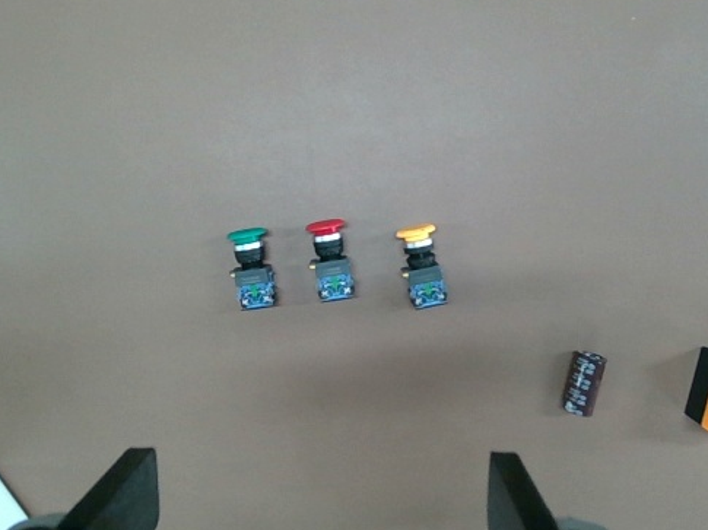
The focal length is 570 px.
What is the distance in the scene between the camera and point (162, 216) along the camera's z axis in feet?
1.908

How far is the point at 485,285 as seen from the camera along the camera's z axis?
1.902 ft

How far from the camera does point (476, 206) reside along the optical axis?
570 mm

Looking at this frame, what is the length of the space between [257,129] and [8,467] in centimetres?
45.7

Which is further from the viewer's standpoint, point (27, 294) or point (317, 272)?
point (27, 294)

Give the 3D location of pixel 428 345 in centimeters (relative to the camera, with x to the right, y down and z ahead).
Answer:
(7.8, 8.4, 58.9)

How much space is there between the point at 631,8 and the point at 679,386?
1.278 feet

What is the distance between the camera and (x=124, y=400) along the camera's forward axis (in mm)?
606

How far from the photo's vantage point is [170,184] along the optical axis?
0.577 metres

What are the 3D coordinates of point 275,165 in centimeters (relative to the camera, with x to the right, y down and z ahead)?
(-7.9, -10.0, 57.2)

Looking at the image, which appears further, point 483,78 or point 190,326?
point 190,326

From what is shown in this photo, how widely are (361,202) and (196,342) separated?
22.7cm

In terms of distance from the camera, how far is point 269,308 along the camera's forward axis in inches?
23.20

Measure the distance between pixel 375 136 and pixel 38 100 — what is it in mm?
342

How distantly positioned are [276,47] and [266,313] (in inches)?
10.54

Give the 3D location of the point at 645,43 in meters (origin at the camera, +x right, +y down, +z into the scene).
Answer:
(0.288, -0.219, 0.546)

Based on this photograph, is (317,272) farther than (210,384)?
No

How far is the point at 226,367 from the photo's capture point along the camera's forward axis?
0.598 meters

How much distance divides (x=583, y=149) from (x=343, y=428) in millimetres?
379

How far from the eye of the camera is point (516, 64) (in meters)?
0.552

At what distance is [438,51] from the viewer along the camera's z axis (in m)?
0.553
